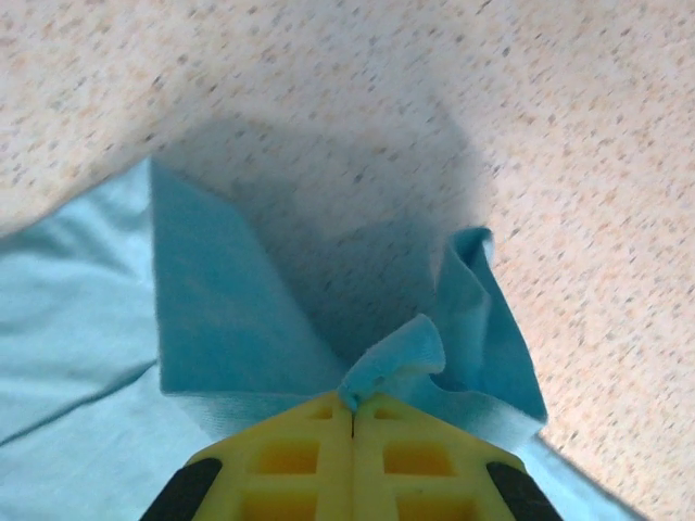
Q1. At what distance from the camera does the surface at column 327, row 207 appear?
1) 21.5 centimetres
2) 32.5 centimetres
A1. 1

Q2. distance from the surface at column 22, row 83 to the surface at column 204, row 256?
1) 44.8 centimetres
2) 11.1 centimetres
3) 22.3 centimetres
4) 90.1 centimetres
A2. 2

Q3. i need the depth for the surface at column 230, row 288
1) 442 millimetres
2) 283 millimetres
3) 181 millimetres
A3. 3

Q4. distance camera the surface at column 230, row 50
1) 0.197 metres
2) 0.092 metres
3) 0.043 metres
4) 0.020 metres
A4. 1

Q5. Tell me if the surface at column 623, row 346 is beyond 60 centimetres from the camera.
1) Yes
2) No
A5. 2

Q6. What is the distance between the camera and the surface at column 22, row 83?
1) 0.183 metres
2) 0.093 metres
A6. 1

